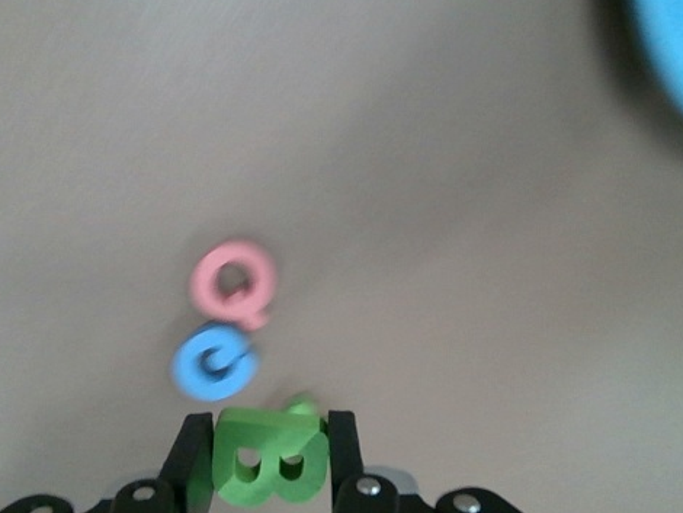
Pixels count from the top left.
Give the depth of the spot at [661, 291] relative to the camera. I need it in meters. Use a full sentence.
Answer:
In this image, the depth of the spot at [661, 291] is roughly 0.30 meters.
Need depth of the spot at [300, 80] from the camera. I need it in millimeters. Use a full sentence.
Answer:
The estimated depth of the spot at [300, 80] from the camera is 229 millimeters.
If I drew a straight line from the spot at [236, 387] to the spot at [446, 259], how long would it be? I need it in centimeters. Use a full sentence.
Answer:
The Euclidean distance from the spot at [236, 387] to the spot at [446, 259] measures 11 centimeters.
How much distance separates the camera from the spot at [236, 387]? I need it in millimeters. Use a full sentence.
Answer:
From the viewpoint of this photo, the spot at [236, 387] is 239 millimeters away.
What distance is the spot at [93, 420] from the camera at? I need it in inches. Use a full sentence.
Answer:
Seen from the camera, the spot at [93, 420] lies at a depth of 9 inches.
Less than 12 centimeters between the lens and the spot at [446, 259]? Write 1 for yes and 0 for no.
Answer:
0
